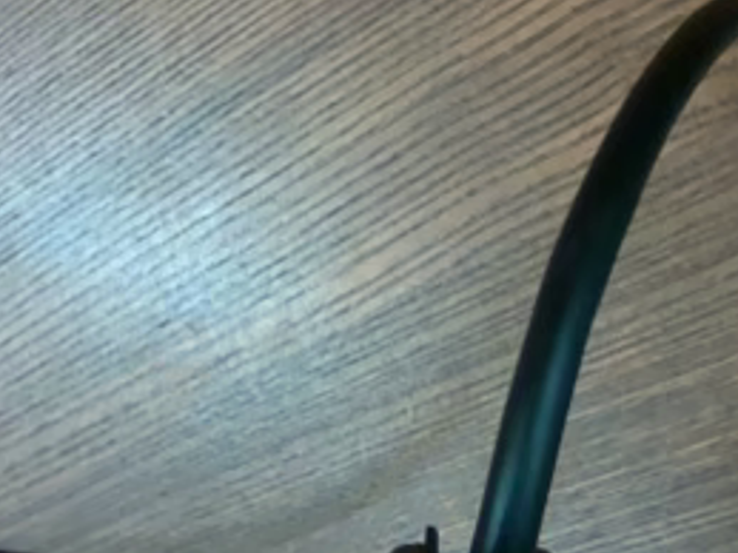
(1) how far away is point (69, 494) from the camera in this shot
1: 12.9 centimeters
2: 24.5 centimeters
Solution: 2: 24.5 centimeters
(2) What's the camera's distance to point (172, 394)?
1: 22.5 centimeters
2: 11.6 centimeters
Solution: 1: 22.5 centimeters
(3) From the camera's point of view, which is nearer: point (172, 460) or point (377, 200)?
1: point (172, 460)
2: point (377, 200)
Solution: 2: point (377, 200)
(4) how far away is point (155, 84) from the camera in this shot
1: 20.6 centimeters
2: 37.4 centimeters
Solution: 1: 20.6 centimeters
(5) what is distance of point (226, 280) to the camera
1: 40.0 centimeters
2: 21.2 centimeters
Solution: 2: 21.2 centimeters
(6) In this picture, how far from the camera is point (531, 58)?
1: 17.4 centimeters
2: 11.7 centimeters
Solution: 1: 17.4 centimeters
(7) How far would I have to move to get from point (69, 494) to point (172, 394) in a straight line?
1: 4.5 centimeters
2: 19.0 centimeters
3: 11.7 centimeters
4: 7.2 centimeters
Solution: 1: 4.5 centimeters
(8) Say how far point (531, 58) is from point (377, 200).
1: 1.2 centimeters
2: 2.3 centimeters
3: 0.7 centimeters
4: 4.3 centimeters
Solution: 4: 4.3 centimeters
